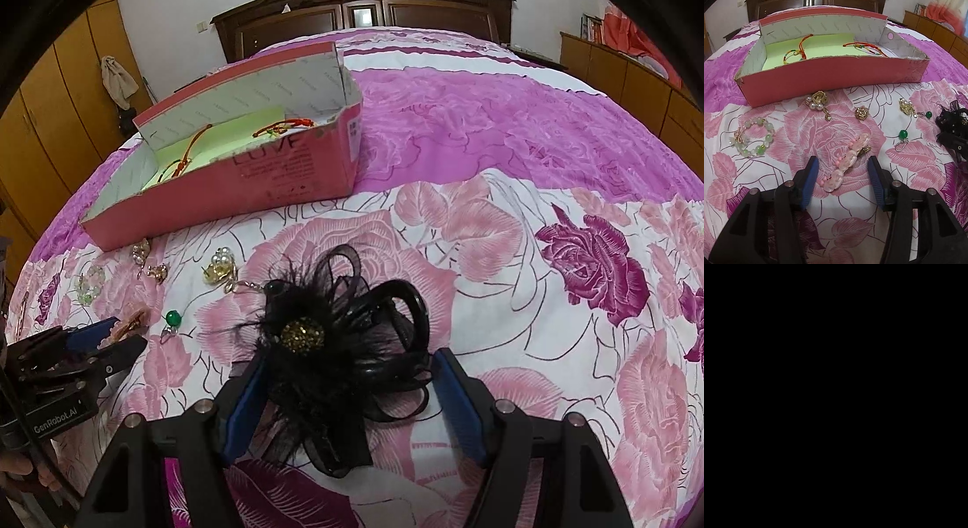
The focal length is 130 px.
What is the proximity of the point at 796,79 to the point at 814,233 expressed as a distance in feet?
0.436

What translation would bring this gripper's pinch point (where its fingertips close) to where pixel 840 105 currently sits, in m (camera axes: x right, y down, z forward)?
(-0.001, -0.062, 0.004)

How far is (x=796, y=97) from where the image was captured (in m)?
0.133

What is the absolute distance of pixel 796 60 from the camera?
0.178m

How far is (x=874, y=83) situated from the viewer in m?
0.146

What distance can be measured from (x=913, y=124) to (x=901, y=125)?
0.72 inches

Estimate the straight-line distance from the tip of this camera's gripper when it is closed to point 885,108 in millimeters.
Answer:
79

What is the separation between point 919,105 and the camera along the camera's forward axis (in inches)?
5.67

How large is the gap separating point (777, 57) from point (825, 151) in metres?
0.204

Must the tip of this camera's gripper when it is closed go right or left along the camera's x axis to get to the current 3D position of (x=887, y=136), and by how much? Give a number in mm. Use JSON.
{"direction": "right", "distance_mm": 44}

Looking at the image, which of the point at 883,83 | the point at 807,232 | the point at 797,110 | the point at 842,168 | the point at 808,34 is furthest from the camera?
the point at 808,34

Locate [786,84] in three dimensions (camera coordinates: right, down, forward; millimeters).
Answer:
(-50, -46, 111)

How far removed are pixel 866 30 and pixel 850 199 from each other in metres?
0.300

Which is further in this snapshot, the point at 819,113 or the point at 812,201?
the point at 819,113

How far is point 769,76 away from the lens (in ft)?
0.313

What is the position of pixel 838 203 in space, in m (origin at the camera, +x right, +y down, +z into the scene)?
(0.001, 0.054, 0.083)

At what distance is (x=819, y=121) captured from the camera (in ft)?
0.406

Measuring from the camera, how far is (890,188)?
71 mm

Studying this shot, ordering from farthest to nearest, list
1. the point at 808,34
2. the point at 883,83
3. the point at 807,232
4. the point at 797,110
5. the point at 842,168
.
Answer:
the point at 808,34 → the point at 883,83 → the point at 797,110 → the point at 842,168 → the point at 807,232

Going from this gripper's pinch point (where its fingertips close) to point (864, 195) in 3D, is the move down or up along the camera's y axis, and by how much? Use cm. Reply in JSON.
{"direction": "down", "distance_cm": 1.8}

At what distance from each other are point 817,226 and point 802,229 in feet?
0.040

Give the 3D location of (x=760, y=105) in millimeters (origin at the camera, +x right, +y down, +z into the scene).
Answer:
(-88, -31, 124)

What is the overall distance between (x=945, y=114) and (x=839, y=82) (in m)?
0.145

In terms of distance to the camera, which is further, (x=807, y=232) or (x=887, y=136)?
(x=887, y=136)

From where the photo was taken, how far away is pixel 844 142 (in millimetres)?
113

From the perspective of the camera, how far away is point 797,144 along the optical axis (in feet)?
0.357

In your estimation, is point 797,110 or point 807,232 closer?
point 807,232
